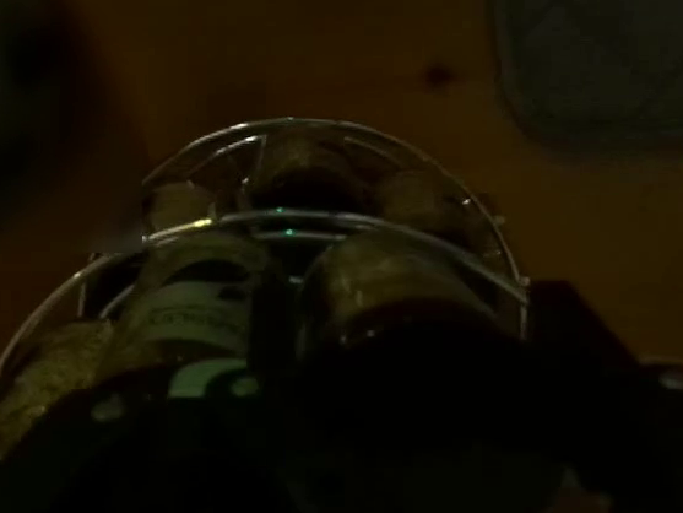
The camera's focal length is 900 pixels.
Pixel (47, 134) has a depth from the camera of 33.1 cm.
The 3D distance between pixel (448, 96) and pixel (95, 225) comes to 16.2 cm.
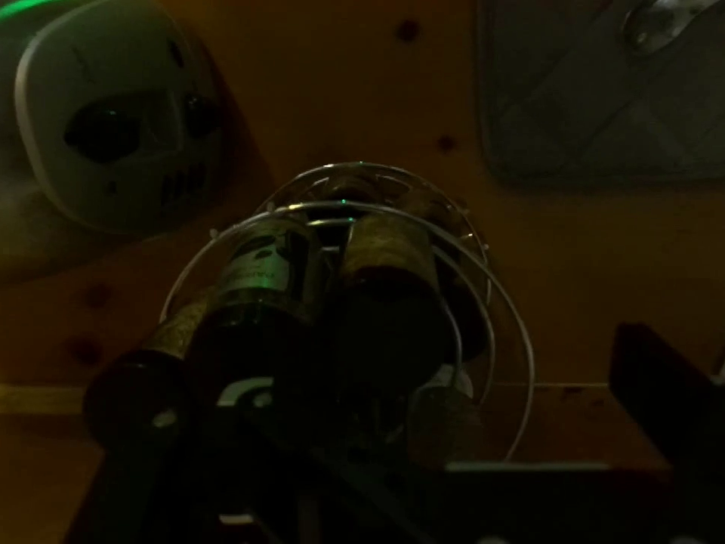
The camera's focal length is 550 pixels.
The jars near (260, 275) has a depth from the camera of 17.2 cm.
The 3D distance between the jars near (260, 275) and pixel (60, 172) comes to 12.2 cm.
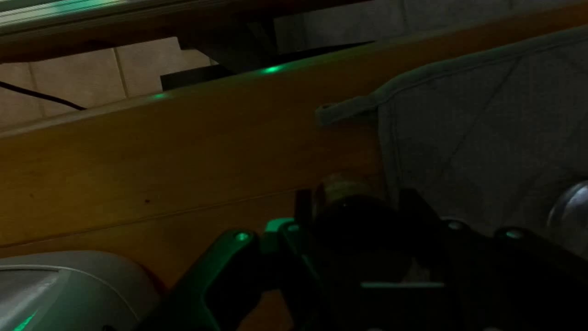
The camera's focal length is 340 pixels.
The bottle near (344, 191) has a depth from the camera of 16.6 cm.
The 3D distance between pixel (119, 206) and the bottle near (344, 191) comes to 17.3 cm.
